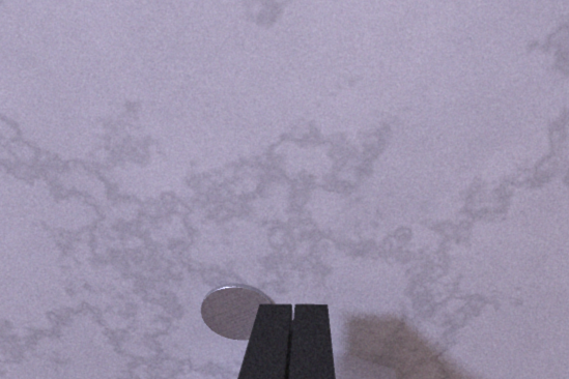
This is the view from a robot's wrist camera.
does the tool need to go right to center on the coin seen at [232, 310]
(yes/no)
no
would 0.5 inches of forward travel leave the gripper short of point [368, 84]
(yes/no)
yes
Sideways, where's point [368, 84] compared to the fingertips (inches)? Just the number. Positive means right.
+0.8
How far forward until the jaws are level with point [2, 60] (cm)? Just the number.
2.6
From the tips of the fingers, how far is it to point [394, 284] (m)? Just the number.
0.041
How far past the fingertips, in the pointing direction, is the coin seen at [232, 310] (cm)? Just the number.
2.4
